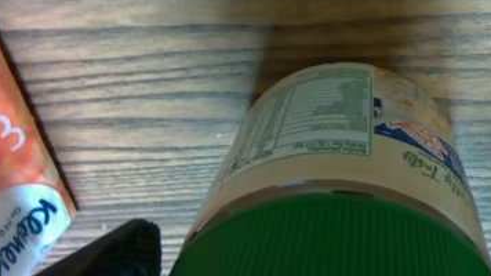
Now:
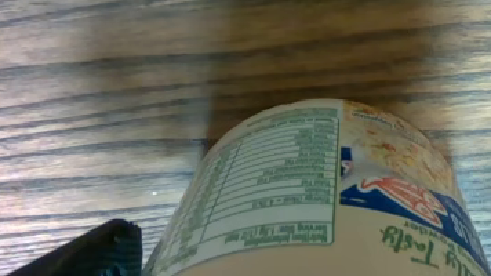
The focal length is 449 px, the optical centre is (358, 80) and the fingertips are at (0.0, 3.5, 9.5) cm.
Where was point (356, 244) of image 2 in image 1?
[386, 158]
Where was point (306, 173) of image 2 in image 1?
[349, 111]
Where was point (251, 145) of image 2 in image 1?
[304, 90]
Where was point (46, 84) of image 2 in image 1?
[144, 42]
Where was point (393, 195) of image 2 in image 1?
[411, 133]
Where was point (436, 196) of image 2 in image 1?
[441, 141]
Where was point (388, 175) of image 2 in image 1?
[407, 121]
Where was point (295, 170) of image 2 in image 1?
[341, 108]
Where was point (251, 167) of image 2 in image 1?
[306, 104]
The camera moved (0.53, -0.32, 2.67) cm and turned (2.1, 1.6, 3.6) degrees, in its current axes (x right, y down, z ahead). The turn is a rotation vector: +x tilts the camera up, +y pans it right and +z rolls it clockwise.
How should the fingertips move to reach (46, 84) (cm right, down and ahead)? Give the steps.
In image 1: (144, 42)
Lens distortion: small
Without the rotation = (144, 42) rotated by (-2.1, -1.6, -3.6) degrees = (127, 72)
Disparity in x = 127 − 46 = 81 px
Pixels from centre = 127 − 358 = -231 px
Depth = (focal length × move right − pixels from centre × move ahead) ÷ disparity = (449 × 0.53 − (-231) × 2.67) ÷ 81 = (237.97 − (-616.77)) ÷ 81 = 854.74 ÷ 81 = 10.6 cm
Right of the camera = (x − centre x) × depth ÷ focal length = (46 − 358) × 10.6 ÷ 449 = -7.4 cm
Down from the camera = (y − centre y) × depth ÷ focal length = (84 − 80) × 10.6 ÷ 449 = 0.1 cm
Offset = (right, down, depth) − fingertips = (-7.4, 0.1, 10.6) − (0.0, 3.5, 9.5) = (-7.4, -3.4, 1.1) cm
Between the fingers? no
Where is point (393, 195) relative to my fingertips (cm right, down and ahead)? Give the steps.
In image 1: (411, 133)
Lens distortion: small
Without the rotation = (411, 133) rotated by (-2.1, -1.6, -3.6) degrees = (402, 147)
Disparity in y = 147 − 195 = -48 px
Pixels from centre = 147 − 80 = 67 px
Depth = (focal length × move down − pixels from centre × move ahead) ÷ disparity = (449 × (-0.32) − 67 × 2.67) ÷ (-48) = (-143.68 − 178.89) ÷ (-48) = -322.57 ÷ (-48) = 6.7 cm
Right of the camera = (x − centre x) × depth ÷ focal length = (393 − 358) × 6.7 ÷ 449 = 0.5 cm
Down from the camera = (y − centre y) × depth ÷ focal length = (195 − 80) × 6.7 ÷ 449 = 1.7 cm
Offset = (right, down, depth) − fingertips = (0.5, 1.7, 6.7) − (0.0, 3.5, 9.5) = (0.5, -1.8, -2.8) cm
Between the fingers? no
